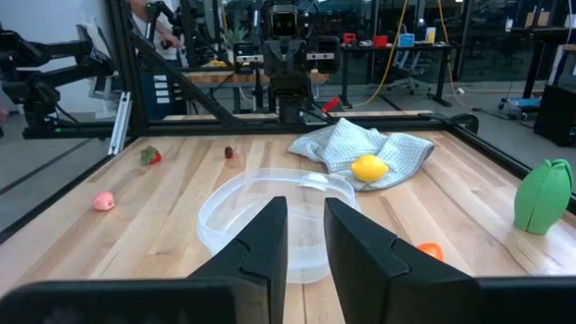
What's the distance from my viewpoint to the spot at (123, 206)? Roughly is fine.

18 inches.

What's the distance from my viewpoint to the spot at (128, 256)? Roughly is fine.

14 inches.

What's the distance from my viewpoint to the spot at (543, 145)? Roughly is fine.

119 inches.

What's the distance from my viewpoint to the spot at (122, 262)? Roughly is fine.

14 inches.

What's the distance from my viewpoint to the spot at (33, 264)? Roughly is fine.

14 inches.

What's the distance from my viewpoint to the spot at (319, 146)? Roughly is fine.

24 inches.

